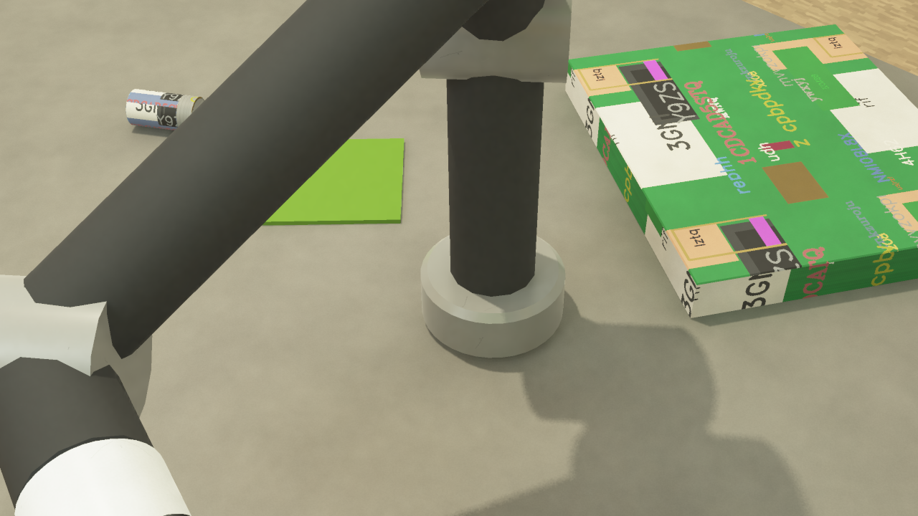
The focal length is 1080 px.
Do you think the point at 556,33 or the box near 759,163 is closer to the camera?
point at 556,33
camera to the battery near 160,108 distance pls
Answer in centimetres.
76.1
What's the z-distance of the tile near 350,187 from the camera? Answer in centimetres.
72.1
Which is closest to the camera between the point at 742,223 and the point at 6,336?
point at 6,336
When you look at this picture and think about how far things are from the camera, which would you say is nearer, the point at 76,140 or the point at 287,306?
point at 287,306
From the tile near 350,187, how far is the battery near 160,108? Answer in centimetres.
15.5
